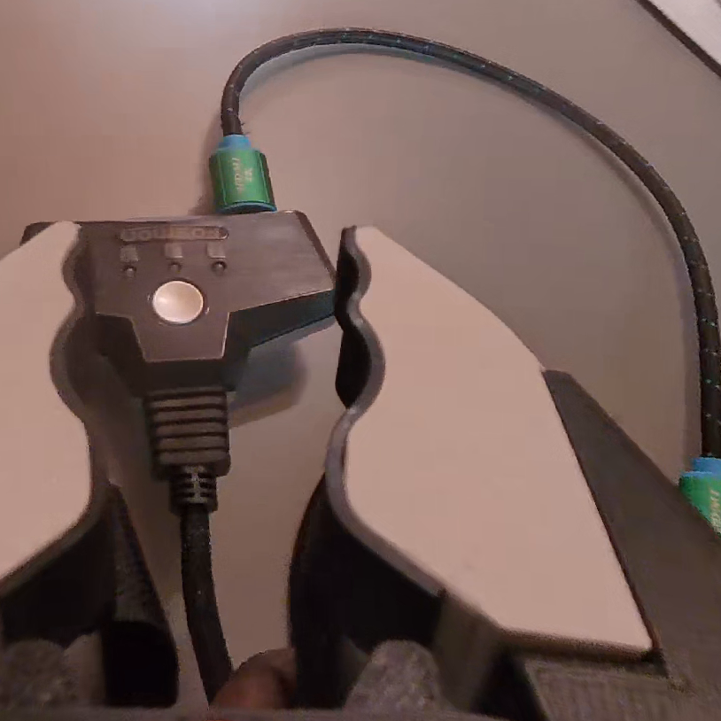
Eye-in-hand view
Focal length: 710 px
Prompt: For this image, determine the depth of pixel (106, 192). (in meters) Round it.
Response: 0.23 m from the camera.

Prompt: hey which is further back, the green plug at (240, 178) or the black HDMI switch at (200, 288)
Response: The farther one is the green plug.

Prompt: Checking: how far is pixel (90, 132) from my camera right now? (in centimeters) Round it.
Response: Around 24 cm.

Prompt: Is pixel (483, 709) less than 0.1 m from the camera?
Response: yep

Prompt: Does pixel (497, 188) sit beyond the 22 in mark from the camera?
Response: nope

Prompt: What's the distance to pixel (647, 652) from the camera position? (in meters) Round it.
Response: 0.07 m.

